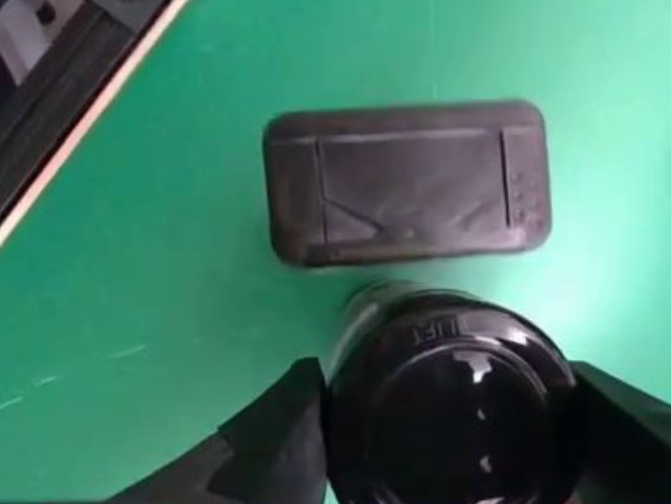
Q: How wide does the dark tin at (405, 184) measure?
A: 29mm
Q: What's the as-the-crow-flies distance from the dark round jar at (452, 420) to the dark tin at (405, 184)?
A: 44mm
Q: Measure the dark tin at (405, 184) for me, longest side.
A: 54mm
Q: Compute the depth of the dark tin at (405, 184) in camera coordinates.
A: 105mm
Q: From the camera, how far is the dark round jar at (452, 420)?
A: 91mm
